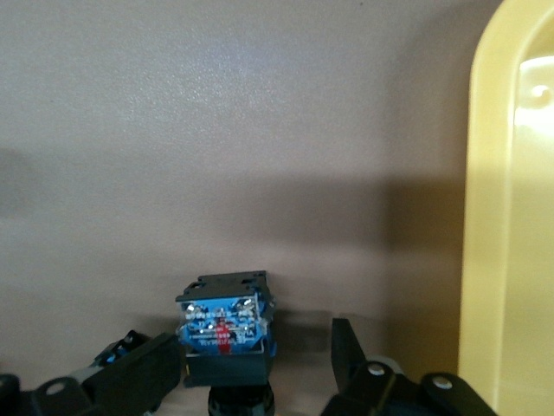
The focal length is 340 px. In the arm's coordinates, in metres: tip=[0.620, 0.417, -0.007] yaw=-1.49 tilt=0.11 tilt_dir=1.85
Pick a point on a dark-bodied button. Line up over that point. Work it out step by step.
Dark-bodied button: pixel (226, 329)
Going straight down, the gripper lands at: (257, 331)
Gap right in the picture ≈ -0.007 m
Gap up in the picture ≈ 0.016 m
Picture right, in the arm's axes = (cos(yaw), sin(yaw)) = (cos(-1.49), sin(-1.49)) = (0.081, -0.997)
Picture up, in the arm's axes = (-sin(yaw), cos(yaw)) = (0.997, 0.081)
Move = gap right × picture right + gap up × picture up = -0.007 × (0.081, -0.997) + 0.016 × (0.997, 0.081) = (0.015, 0.008) m
Goal = tip + move = (0.620, 0.417) + (0.015, 0.008) = (0.635, 0.425) m
Length of the move = √(0.015² + 0.008²) = 0.017 m
Already lined up (within 0.02 m)? 0.017 < 0.02, so yes
